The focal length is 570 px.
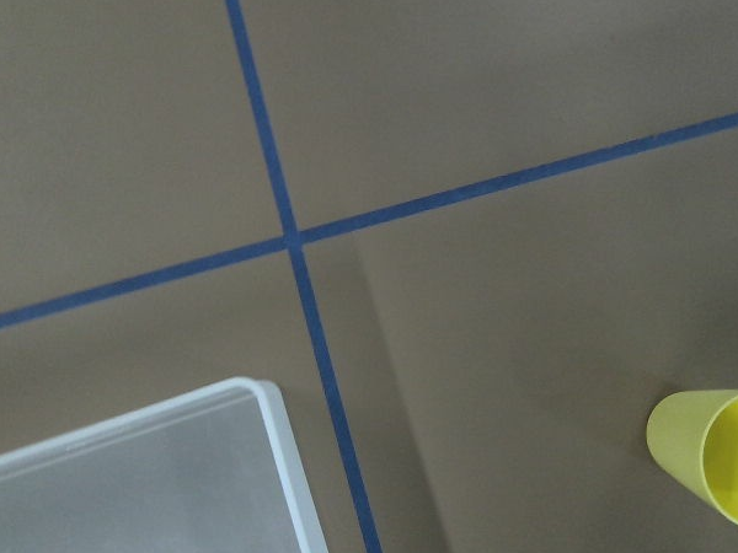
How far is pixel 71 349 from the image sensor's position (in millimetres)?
386

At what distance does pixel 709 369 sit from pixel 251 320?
0.316 m

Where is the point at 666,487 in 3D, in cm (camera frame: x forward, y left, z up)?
(38.4, -20.1, -14.3)

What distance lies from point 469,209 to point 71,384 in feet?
0.967

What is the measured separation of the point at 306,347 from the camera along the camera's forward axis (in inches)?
15.30

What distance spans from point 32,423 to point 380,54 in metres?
0.347

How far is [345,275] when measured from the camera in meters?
0.394

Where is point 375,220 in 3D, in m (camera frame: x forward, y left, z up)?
(0.398, -0.005, 0.039)

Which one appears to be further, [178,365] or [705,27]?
[705,27]

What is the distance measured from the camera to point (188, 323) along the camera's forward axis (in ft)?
1.275

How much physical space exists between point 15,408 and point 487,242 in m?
0.338

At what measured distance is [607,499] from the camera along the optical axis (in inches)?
15.06

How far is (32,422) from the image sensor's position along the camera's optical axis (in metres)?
0.380

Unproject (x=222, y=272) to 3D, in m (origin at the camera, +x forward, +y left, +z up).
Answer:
(0.392, 0.101, 0.003)

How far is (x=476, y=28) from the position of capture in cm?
41.2

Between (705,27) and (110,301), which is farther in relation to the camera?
(705,27)

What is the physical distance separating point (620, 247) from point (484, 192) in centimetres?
10.3

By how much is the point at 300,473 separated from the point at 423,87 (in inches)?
11.01

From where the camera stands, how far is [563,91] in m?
0.408

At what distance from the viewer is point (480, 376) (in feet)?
1.276
